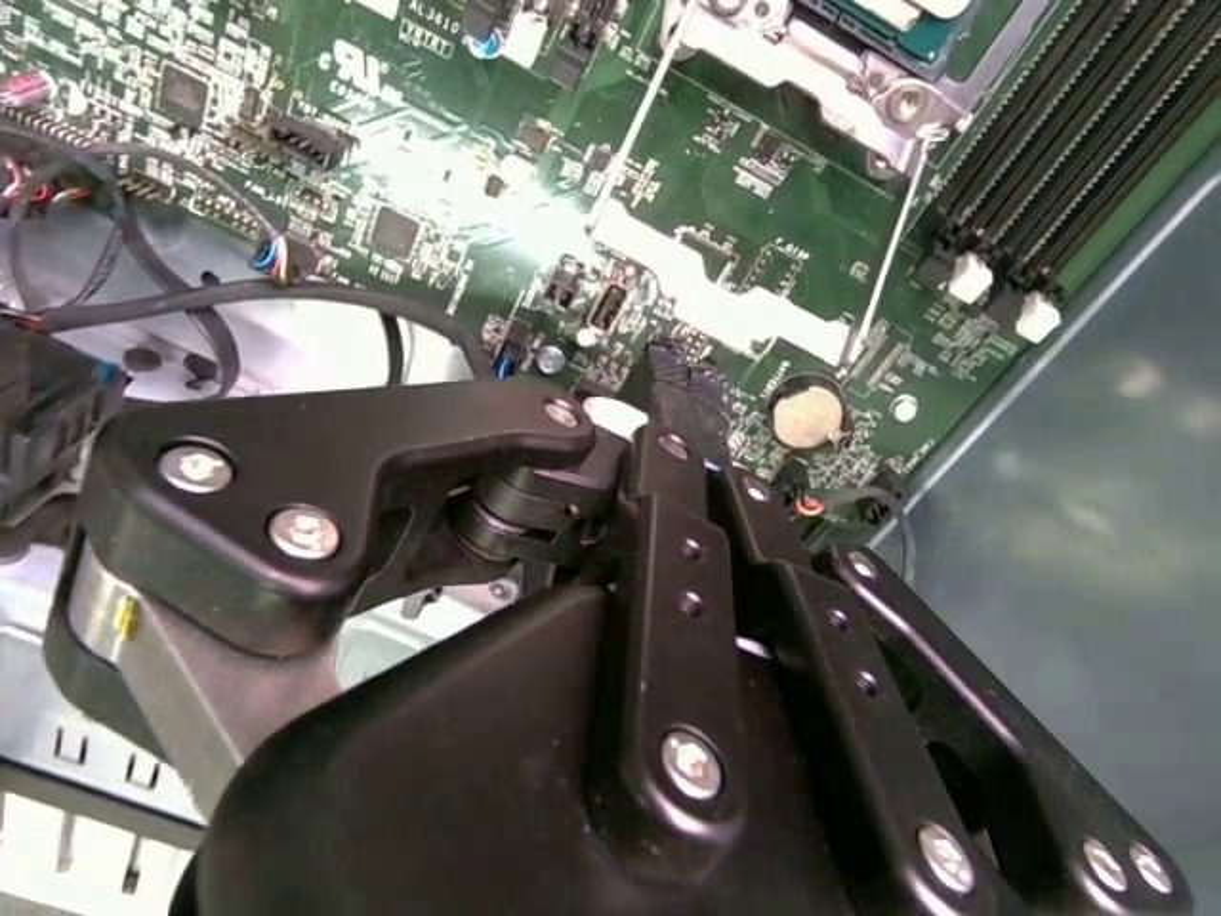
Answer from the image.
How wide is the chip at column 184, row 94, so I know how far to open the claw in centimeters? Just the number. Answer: 1.2
